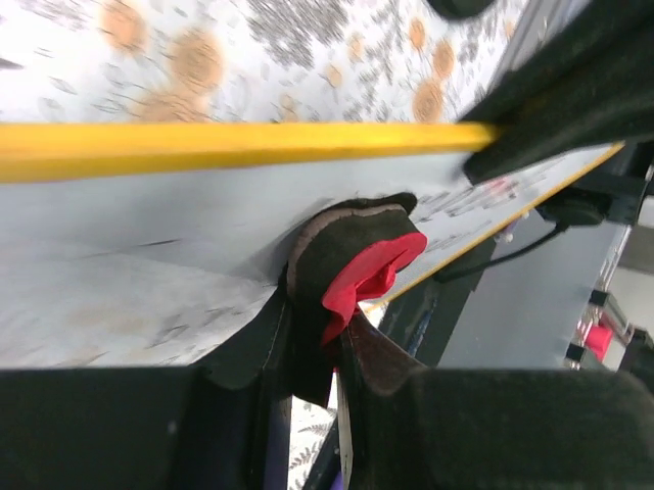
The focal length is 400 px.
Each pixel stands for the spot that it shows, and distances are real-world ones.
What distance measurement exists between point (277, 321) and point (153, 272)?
3.4 cm

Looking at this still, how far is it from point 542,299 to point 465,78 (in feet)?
1.22

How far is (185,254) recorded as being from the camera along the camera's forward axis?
88 millimetres

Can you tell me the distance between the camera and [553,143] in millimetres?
95

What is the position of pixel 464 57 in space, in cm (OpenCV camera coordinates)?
(13.2, -17.4, 36.1)

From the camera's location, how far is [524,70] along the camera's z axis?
91 millimetres

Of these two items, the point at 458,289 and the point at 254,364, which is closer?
the point at 254,364

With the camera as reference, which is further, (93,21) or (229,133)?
(93,21)

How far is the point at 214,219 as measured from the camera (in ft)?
0.26

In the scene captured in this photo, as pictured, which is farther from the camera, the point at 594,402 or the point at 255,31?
the point at 255,31

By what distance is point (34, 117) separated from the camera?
18.6 centimetres

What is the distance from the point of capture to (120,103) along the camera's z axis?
20.6 centimetres

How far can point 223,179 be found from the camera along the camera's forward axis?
6.8cm

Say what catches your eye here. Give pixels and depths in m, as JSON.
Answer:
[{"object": "eraser", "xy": [353, 260], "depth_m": 0.094}]

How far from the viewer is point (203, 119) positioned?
0.23m

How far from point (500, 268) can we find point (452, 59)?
25.6 centimetres

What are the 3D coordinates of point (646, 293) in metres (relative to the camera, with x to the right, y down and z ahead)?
(0.932, 0.128, 1.127)

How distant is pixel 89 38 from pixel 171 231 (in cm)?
17.3
